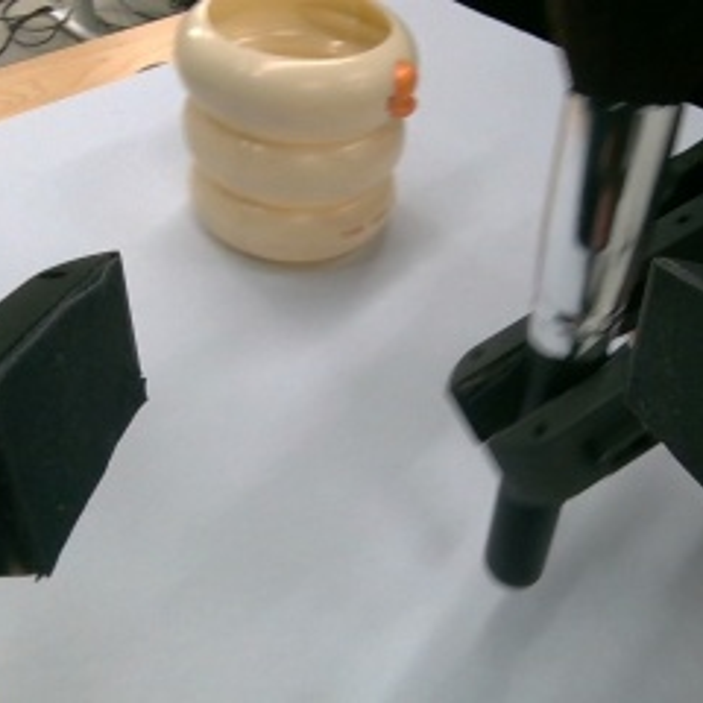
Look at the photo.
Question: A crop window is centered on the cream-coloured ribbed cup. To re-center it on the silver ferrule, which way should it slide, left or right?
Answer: Right.

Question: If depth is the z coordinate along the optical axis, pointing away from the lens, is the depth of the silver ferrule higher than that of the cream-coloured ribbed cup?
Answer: No.

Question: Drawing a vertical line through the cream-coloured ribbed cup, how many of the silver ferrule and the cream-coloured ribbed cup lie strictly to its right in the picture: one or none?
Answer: One.

